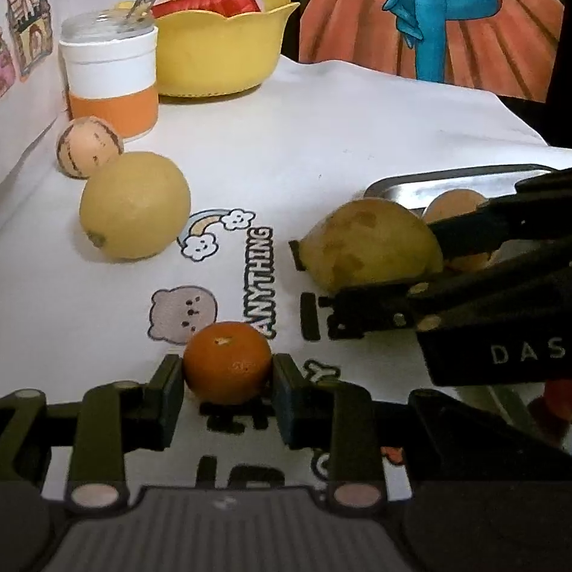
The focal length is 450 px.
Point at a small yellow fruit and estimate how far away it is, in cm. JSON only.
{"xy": [136, 202], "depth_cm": 21.2}
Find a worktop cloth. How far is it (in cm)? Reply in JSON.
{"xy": [49, 317], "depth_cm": 20.5}
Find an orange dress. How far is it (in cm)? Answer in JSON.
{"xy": [505, 52], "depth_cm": 72.6}
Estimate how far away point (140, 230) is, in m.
0.216
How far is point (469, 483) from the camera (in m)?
0.057
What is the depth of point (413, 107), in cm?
44.2
